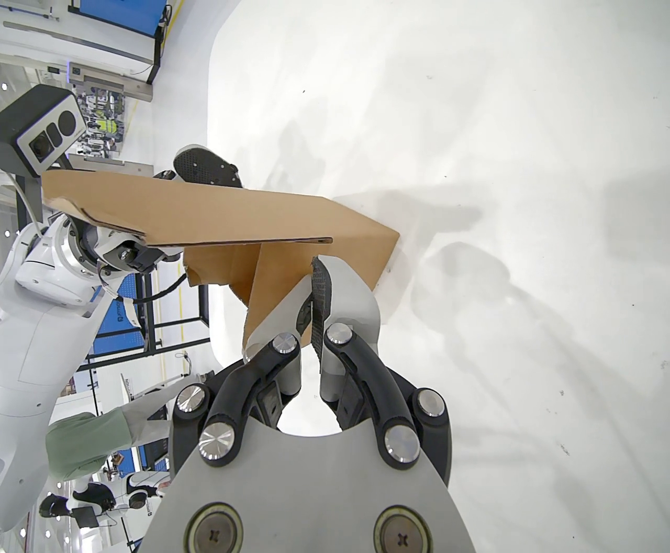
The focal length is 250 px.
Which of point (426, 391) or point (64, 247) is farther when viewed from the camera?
point (64, 247)

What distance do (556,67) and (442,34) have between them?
2.88 inches

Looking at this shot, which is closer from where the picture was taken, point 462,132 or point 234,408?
point 234,408

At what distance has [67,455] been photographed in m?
1.44

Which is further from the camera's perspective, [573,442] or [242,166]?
[242,166]

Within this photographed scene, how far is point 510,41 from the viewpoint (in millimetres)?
120

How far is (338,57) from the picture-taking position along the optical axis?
0.21 meters

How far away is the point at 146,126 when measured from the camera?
12.152 ft

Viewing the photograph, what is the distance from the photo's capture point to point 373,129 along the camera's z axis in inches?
7.54

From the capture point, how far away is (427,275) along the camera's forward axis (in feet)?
0.56

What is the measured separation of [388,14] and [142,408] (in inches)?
98.66

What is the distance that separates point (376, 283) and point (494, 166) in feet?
0.36

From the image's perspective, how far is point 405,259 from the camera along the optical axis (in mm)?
181

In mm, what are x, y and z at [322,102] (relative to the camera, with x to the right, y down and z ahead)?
(0, -155, 229)

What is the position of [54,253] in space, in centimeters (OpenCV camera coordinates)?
(-25.2, -1.5, 22.6)

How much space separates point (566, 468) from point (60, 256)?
408 millimetres

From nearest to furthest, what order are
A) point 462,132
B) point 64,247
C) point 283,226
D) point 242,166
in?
point 283,226, point 462,132, point 64,247, point 242,166

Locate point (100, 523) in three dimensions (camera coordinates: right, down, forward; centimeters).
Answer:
(-176.3, 204.1, 177.0)

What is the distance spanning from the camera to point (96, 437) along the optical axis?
1553 mm

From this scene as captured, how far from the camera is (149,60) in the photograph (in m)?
3.24

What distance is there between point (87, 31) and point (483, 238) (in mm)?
4907

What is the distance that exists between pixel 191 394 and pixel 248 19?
1.480ft

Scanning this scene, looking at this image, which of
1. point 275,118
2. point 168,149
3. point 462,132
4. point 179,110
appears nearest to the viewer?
point 462,132
